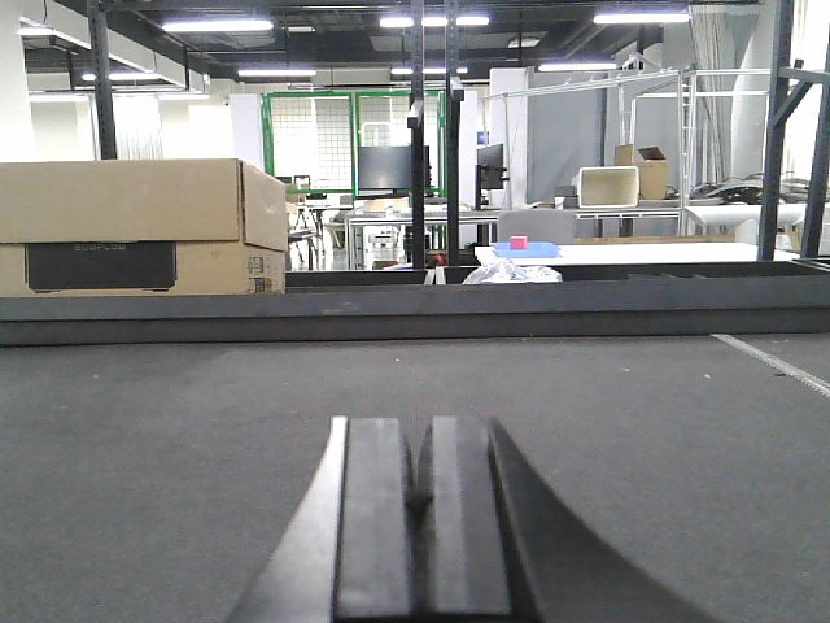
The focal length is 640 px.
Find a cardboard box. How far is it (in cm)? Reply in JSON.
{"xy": [110, 226], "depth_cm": 101.4}
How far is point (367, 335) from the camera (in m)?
1.001
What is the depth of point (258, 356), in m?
0.932
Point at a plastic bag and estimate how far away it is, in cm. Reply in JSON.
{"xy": [502, 271], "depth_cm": 176.0}
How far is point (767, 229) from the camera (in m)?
1.941
